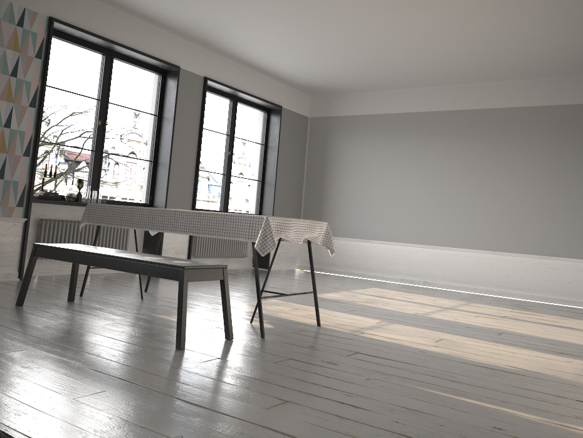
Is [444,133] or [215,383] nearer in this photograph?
[215,383]

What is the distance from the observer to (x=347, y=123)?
9153 millimetres

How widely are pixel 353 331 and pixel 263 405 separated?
191 centimetres

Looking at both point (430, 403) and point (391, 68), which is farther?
point (391, 68)

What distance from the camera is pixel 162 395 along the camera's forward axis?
2.37 metres

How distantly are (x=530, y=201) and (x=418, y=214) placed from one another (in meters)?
1.58

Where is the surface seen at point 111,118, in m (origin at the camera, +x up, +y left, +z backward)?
(7.87, 14.20, -43.04)

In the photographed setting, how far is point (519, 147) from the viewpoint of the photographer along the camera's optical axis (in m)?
7.65

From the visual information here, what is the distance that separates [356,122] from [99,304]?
5.78 m

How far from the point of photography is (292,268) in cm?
937

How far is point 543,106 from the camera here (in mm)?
7499

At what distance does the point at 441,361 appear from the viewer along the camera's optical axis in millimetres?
3425

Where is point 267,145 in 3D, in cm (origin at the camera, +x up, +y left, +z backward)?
(119, 39, -891)

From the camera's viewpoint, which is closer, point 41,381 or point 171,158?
point 41,381

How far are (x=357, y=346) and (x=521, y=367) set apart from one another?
99 cm

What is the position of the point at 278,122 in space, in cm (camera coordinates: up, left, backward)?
(156, 21, -881)

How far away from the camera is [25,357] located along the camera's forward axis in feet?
8.99

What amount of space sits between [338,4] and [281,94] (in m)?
3.44

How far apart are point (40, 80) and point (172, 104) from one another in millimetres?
1804

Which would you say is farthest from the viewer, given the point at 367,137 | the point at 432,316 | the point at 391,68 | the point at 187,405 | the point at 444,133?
the point at 367,137

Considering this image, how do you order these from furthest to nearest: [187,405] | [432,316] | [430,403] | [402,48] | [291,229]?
[402,48], [432,316], [291,229], [430,403], [187,405]

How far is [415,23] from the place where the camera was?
19.2 ft

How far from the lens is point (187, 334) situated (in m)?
3.58
